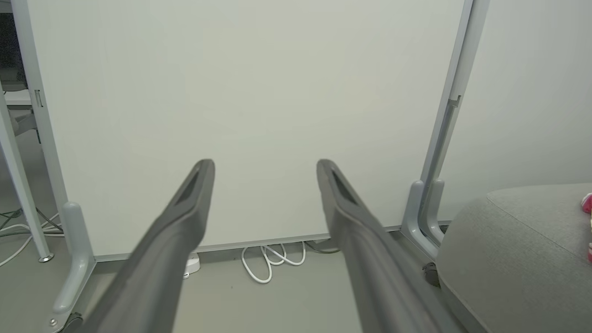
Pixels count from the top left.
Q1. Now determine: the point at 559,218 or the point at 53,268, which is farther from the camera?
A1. The point at 53,268.

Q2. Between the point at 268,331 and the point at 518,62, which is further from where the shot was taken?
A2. The point at 518,62.

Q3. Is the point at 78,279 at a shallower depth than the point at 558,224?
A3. No.

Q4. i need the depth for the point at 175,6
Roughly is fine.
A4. Approx. 20 inches.

